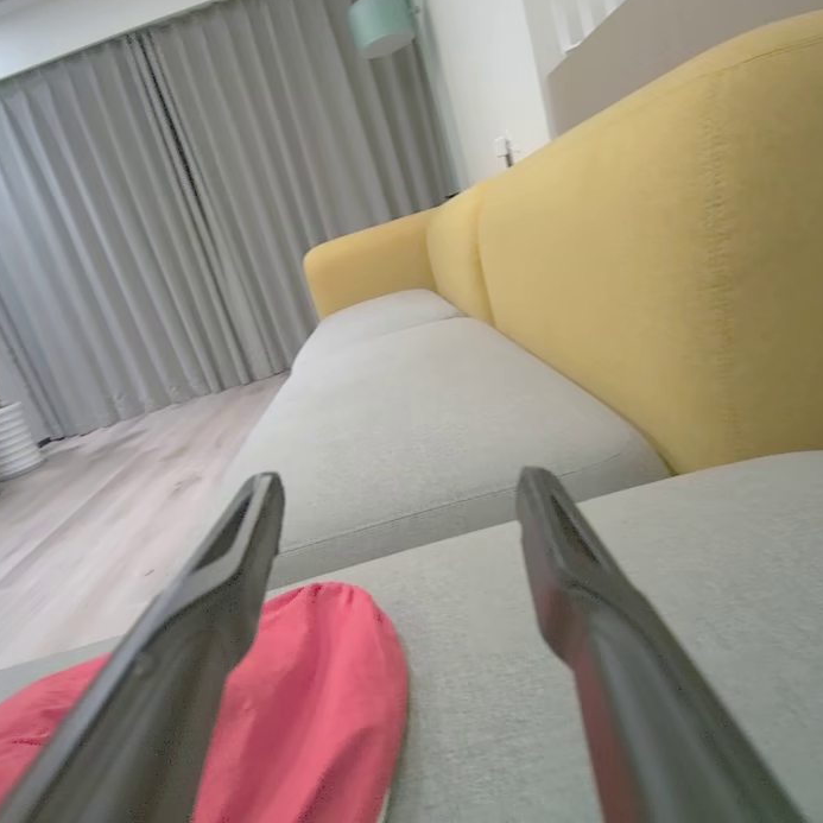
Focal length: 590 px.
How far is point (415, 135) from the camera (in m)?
3.393
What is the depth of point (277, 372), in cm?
376.1
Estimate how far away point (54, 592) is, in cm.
153.0
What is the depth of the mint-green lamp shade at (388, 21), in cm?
279.3
